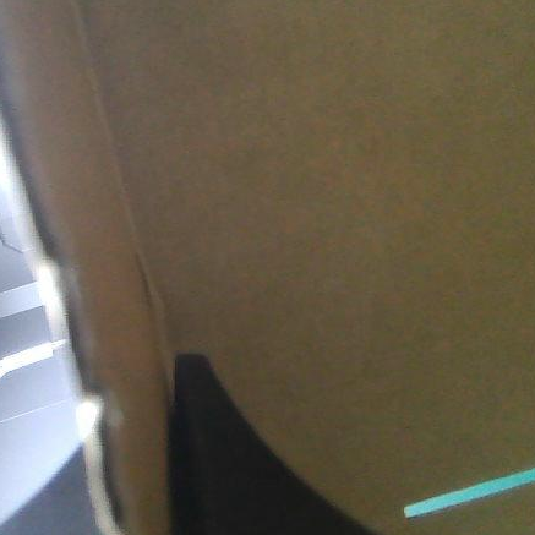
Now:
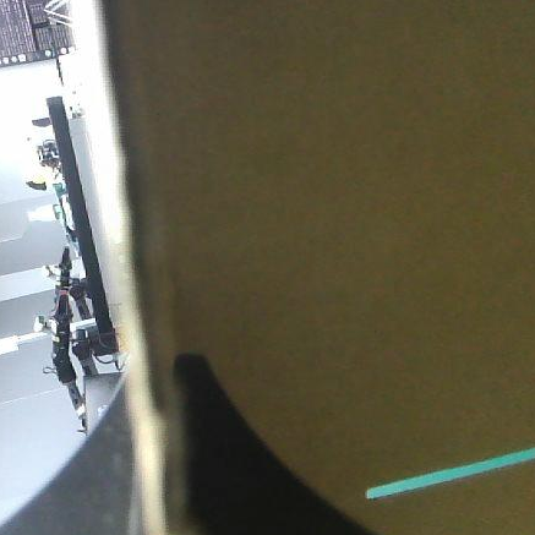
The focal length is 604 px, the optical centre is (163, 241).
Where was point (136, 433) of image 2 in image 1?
moved
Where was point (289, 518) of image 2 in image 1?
on the gripper
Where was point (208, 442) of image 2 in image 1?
on the gripper
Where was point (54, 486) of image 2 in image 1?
on the gripper
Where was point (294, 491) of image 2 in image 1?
on the gripper
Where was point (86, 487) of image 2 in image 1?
on the gripper
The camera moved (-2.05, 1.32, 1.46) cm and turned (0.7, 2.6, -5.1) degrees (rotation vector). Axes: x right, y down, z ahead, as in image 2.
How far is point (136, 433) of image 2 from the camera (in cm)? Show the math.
Same point in image 1: it moved, so can't triangulate
Estimated depth ~ 8.7 cm
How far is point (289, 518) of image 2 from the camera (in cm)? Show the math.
Same point in image 1: it moves with the camera, so can't triangulate
Estimated depth ~ 6.6 cm
